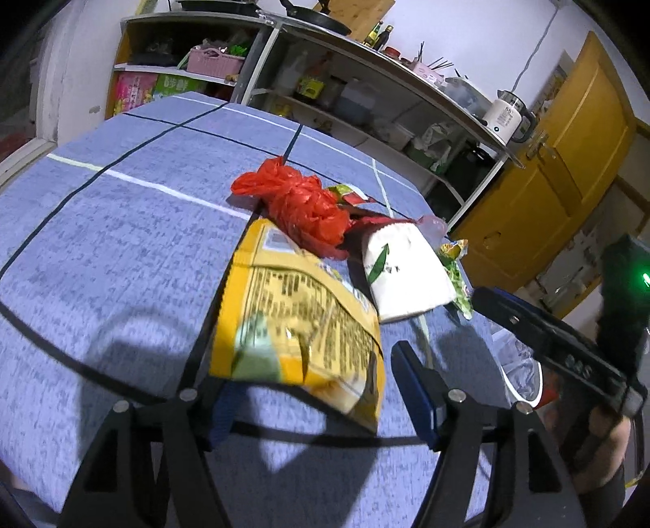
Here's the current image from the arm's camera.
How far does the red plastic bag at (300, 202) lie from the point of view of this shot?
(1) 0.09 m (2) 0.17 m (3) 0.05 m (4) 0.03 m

2

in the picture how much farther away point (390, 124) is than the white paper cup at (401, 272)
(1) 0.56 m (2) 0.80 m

2

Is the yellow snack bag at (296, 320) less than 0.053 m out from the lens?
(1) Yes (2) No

2

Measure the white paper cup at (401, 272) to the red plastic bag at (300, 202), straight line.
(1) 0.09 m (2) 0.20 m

1

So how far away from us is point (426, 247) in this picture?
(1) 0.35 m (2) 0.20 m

2

